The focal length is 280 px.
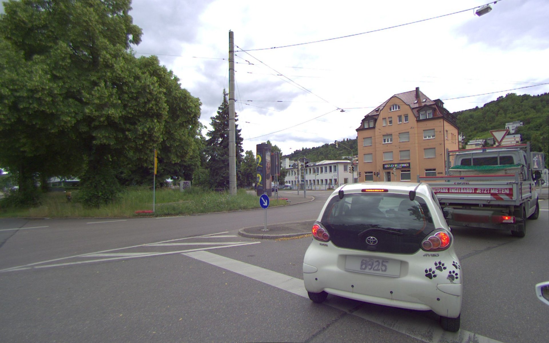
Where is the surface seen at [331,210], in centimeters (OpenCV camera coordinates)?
(73, 47, 373)

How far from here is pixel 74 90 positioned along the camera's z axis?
14758 millimetres

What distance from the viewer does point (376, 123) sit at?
54.7 m

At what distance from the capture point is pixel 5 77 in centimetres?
1254

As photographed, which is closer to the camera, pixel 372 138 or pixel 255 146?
pixel 255 146

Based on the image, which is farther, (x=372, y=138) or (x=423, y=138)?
(x=372, y=138)

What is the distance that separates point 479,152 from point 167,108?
1706cm

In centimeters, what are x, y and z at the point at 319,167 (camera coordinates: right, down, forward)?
(1198, -171, 7850)

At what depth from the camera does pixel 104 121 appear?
14261 millimetres

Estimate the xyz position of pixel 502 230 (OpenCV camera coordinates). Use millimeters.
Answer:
(5207, 1262, 6498)

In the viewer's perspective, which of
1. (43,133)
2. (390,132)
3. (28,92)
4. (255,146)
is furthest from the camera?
(390,132)

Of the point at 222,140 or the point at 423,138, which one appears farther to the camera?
the point at 423,138

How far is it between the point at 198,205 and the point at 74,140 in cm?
798

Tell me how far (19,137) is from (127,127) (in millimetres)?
6214

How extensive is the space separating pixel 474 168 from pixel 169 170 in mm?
33475

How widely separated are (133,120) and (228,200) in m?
7.18

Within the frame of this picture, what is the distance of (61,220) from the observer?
12.4m

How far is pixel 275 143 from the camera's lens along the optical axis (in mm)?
77893

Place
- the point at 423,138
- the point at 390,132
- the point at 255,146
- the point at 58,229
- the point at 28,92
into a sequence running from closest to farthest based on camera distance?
the point at 58,229 → the point at 28,92 → the point at 255,146 → the point at 423,138 → the point at 390,132

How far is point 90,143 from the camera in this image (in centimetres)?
1664

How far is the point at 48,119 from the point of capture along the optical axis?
13.9m

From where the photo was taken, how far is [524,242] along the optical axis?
622cm

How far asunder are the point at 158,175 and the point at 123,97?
20.9 metres
